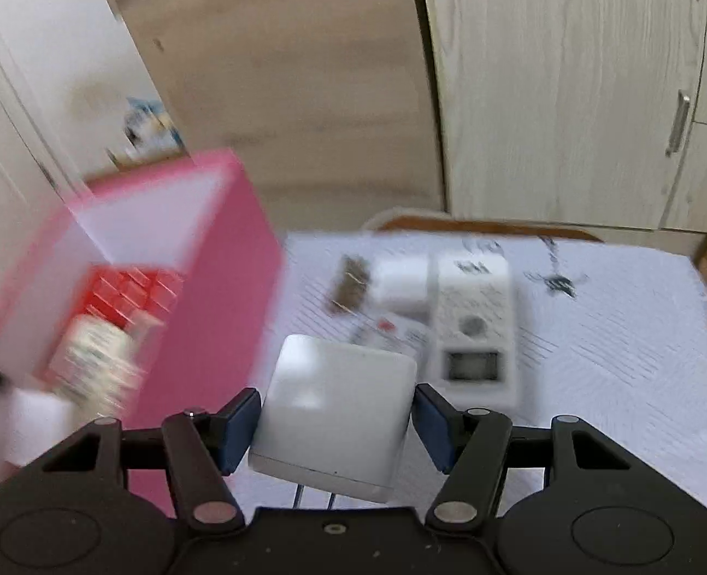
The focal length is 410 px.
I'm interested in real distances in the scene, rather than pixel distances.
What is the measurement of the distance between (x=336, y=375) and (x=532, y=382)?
16.1 centimetres

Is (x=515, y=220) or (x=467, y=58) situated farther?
(x=515, y=220)

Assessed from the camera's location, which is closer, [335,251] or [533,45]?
[335,251]

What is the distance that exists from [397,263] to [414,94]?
35.0cm

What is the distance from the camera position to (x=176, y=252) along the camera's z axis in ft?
1.127

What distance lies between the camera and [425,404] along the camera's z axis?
11.6cm

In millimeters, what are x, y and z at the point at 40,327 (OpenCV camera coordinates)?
(-274, 33, 277)

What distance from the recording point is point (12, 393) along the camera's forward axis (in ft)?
0.779

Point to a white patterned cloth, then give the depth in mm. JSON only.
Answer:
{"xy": [613, 361], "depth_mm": 225}

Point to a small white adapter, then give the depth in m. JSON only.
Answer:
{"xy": [404, 282], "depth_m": 0.278}

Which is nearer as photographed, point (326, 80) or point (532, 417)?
point (532, 417)

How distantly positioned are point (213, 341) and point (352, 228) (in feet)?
1.843

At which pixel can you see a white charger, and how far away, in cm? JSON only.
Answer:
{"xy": [340, 393], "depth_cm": 12.4}

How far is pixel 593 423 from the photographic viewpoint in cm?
20.4

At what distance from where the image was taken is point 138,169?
87.5cm

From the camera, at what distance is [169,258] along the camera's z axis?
0.349 m

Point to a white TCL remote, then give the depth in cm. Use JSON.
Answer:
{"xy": [477, 328], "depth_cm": 24.8}

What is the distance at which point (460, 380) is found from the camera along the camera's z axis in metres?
0.229

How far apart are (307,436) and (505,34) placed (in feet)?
1.631

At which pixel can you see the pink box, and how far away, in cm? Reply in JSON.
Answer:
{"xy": [214, 339], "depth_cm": 22.5}

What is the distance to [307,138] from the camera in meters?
0.621

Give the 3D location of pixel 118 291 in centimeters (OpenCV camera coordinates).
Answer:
(-21.6, 0.2, 33.0)
